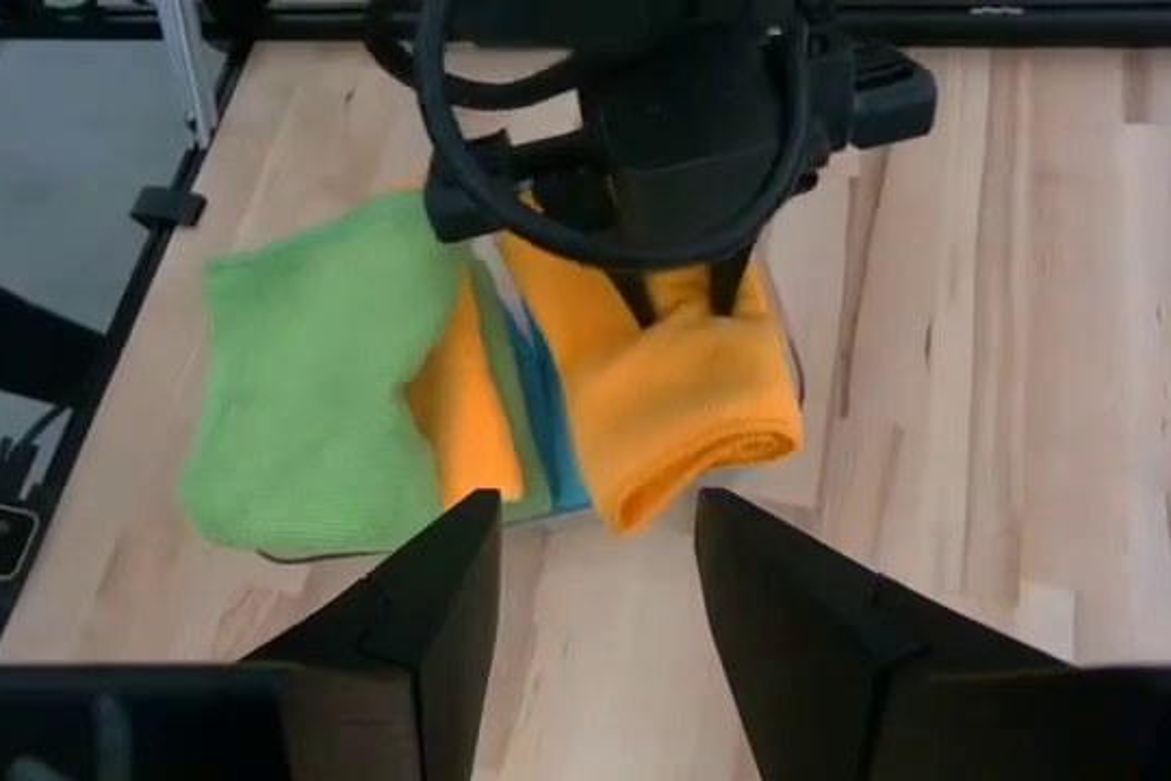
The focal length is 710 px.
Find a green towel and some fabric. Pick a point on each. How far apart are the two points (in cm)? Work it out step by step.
Green towel: pixel (311, 476), depth ≈ 29.2 cm
Fabric: pixel (681, 402), depth ≈ 28.5 cm
Gap across the image ≈ 15.5 cm
Depth gap = 29.2 - 28.5 = 0.7 cm
Distance = sqrt(gap across the image^2 + depth gap^2) = sqrt(15.5^2 + 0.7^2) = 15.5 cm
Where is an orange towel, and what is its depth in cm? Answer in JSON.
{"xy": [449, 391], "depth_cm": 31.8}
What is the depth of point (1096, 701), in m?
0.042
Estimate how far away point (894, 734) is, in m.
0.061
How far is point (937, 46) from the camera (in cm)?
45.0
